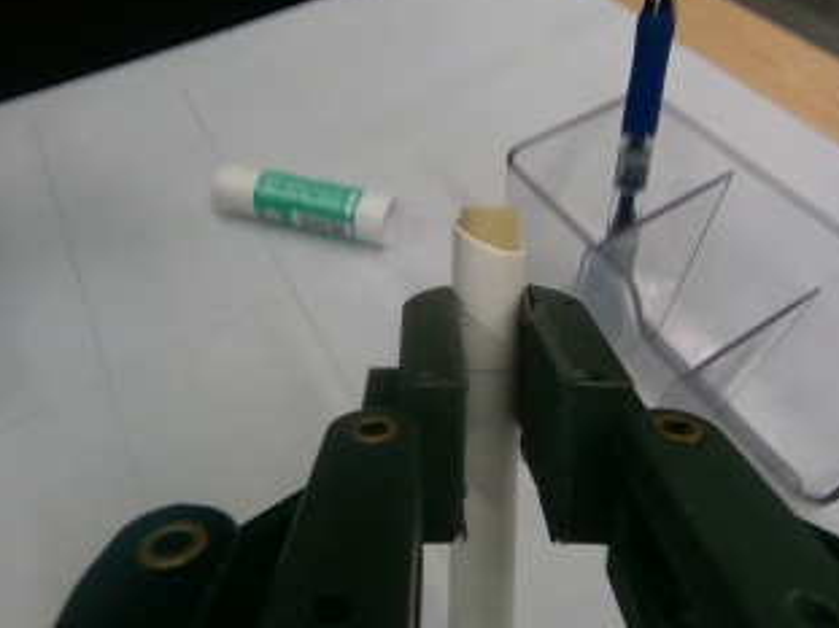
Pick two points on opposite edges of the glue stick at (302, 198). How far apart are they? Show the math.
Physical span ≈ 2.9 cm
Edge pixels: (296, 231), (308, 175)
Apparent span = √((308 − 296)² + (231 − 175)²) = 57 px
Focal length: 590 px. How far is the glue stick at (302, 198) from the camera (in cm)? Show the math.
Depth = focal length × physical span ÷ apparent span = 590 × 2.9 ÷ 57 = 30.0 cm
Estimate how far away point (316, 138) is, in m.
0.353
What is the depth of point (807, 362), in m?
0.189
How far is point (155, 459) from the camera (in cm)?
24.2
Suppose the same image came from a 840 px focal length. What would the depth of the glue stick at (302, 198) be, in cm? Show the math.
Depth = focal length × physical span ÷ apparent span = 840 × 2.9 ÷ 57 = 42.7 cm
